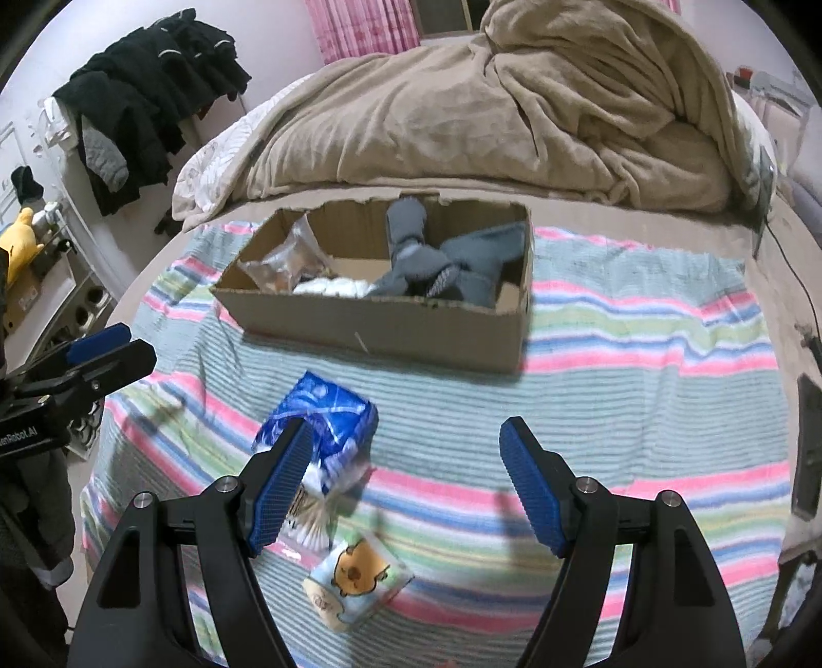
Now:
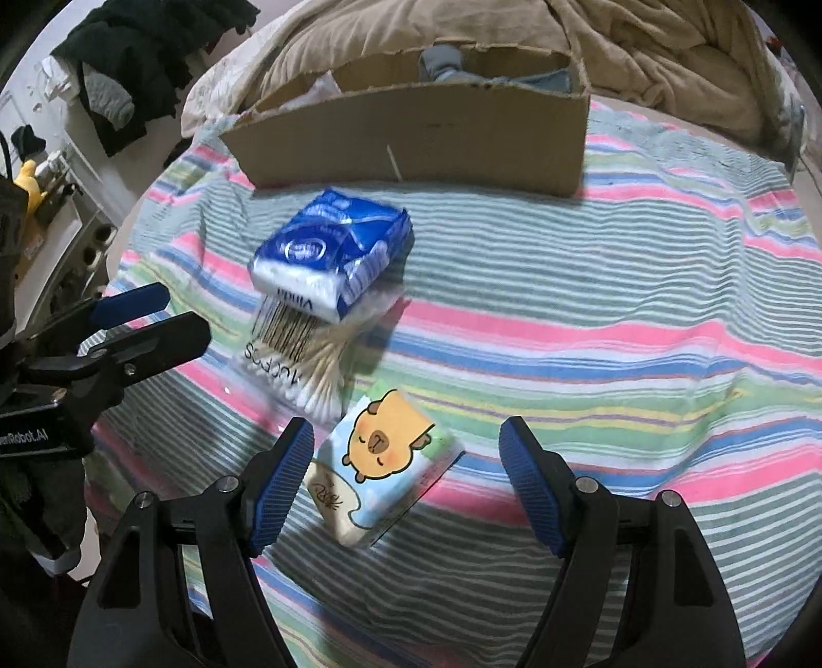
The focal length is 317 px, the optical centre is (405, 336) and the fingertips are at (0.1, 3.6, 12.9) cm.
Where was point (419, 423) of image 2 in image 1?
[380, 563]
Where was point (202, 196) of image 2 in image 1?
[197, 335]
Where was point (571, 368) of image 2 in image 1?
[493, 524]
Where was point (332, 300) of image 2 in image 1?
[318, 486]
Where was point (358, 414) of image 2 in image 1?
[340, 553]
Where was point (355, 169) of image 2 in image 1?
[330, 339]
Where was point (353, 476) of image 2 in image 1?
[338, 592]
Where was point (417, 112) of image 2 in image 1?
[378, 317]
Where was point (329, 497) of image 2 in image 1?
[323, 603]
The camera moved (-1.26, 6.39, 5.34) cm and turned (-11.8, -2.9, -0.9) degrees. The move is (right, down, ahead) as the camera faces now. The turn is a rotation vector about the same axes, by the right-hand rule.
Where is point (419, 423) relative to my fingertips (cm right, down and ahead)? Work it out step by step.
In image 1: (380, 563)
Lens distortion: too large to triangulate
Depth by eye ≈ 11.5 cm
Right of the camera = (x - centre x) * depth / focal length = (419 - 405) * 11.5 / 317 = 0.5 cm
Down from the camera = (y - centre y) * depth / focal length = (423 - 336) * 11.5 / 317 = 3.2 cm
From the fingertips = (right, down, depth) - fingertips = (0.5, 3.2, 11.5) - (0.1, 3.6, 12.9) = (0.4, -0.4, -1.4) cm
Would the fingertips close on that exact spot? yes
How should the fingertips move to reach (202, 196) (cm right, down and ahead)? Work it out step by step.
In image 1: (197, 335)
Lens distortion: too large to triangulate
Depth by eye ≈ 21.5 cm
Right of the camera ≈ -17.8 cm
Down from the camera ≈ -12.3 cm
From the fingertips = (right, down, depth) - fingertips = (-17.8, -12.3, 21.5) - (0.1, 3.6, 12.9) = (-17.9, -15.9, 8.6) cm
Would the fingertips close on that exact spot? no
